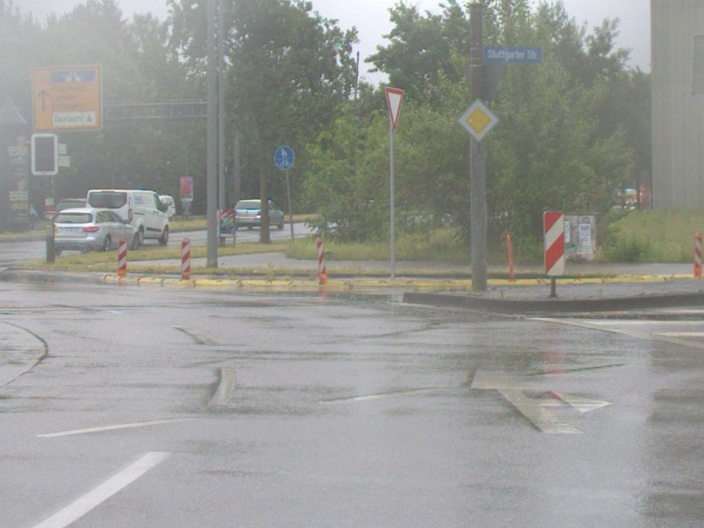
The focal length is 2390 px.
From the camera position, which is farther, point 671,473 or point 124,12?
point 124,12

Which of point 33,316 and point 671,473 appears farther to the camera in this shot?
point 33,316

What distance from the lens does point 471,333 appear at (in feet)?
93.1

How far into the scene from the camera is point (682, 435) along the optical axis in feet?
91.9

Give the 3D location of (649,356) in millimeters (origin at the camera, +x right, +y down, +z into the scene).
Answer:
(3505, 1079, 28108)

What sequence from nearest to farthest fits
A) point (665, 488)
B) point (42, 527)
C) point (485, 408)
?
point (42, 527) → point (665, 488) → point (485, 408)

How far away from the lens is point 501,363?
92.9 feet

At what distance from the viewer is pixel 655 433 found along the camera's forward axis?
28232 millimetres

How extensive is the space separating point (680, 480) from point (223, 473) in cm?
1697

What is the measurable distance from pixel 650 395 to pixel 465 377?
7.18 feet

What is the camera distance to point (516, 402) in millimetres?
28349

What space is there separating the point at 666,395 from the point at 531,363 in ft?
5.34

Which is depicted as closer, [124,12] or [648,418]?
[648,418]

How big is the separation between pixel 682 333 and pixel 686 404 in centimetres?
82

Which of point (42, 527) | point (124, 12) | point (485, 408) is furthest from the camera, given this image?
point (124, 12)

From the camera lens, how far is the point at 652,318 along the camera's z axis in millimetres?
27999

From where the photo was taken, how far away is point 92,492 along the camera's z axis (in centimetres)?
1081

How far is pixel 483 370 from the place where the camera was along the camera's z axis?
31009 millimetres

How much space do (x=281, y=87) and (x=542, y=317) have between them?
165 feet

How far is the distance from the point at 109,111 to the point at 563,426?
29136mm

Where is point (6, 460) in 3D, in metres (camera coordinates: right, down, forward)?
(-1.72, 0.97, 11.96)

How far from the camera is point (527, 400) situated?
28310 millimetres

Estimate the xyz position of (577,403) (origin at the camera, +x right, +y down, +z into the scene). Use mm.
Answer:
(2687, 1647, 28420)
